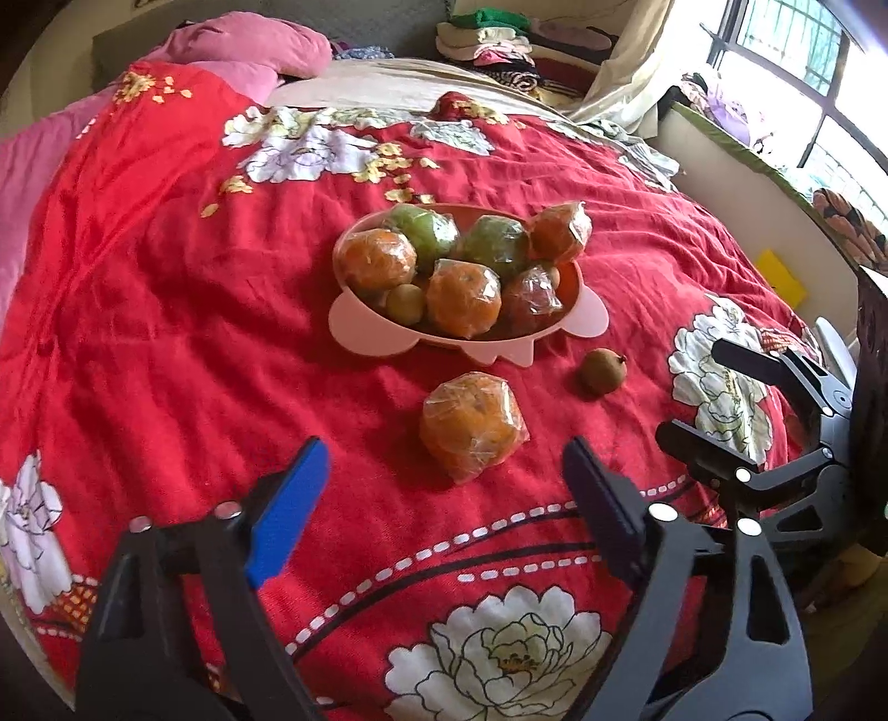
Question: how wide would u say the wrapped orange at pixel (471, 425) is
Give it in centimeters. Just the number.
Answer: 4.2

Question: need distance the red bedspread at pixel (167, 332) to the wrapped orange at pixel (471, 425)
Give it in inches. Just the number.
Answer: 7.0

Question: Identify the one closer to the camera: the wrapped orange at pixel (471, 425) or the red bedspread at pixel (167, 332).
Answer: wrapped orange

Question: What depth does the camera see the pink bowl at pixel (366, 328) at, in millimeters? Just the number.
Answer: 159

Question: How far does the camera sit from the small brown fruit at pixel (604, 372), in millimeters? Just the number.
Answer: 172

